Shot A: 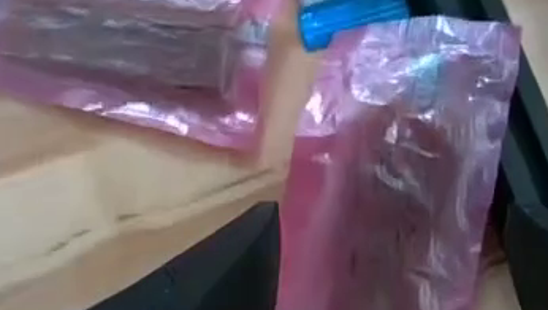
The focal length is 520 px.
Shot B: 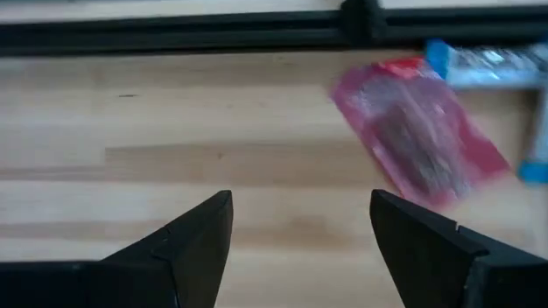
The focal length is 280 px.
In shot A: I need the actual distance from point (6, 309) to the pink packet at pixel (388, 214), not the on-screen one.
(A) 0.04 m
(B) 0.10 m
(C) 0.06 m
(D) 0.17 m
B
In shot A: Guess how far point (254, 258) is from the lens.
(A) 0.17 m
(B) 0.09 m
B
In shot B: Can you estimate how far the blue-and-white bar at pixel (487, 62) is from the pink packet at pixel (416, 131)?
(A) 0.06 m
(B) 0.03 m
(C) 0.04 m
A
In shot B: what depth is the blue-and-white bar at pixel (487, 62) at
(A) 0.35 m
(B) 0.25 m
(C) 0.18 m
C
